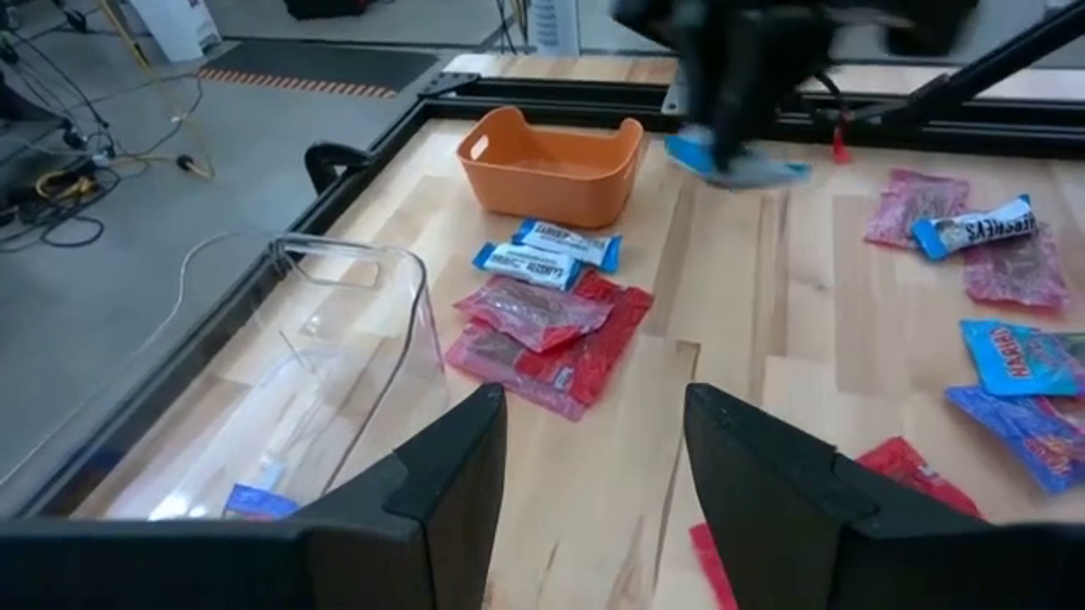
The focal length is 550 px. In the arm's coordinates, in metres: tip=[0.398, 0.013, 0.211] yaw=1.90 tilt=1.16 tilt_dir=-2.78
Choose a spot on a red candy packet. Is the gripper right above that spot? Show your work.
Red candy packet: at (1011, 265)
Spot straight below the gripper: below the picture
Error right in the picture: about 0.318 m
Error up in the picture: about 0.250 m
Picture right, in the arm's axes = (cos(yaw), sin(yaw)) = (cos(1.90), sin(1.90)) = (-0.323, 0.946)
Picture up, in the arm's axes = (-sin(yaw), cos(yaw)) = (-0.946, -0.323)
Move = error right * picture right + error up * picture up = 0.318 * (-0.323, 0.946) + 0.250 * (-0.946, -0.323) = (-0.339, 0.220) m
New position = tip + move = (0.398, 0.013) + (-0.339, 0.220) = (0.059, 0.233) m
Distance to move = sqrt((-0.339)^2 + 0.220^2) = 0.404 m
Lined up (within 0.02 m)? 0.404 >= 0.02, so no
